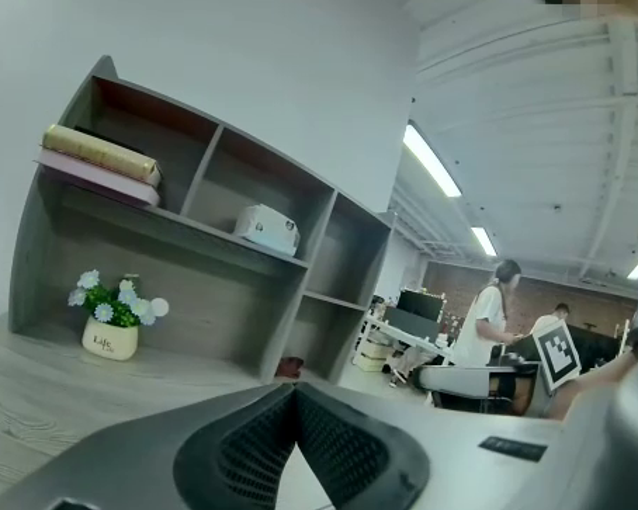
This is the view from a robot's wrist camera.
| the surface at (172, 299) z-depth | 0.46 m |
| depth at the surface at (384, 207) | 0.86 m |
| spatial distance the surface at (388, 115) to the surface at (460, 217) | 3.34 m |
| camera depth of the surface at (347, 381) | 2.38 m |
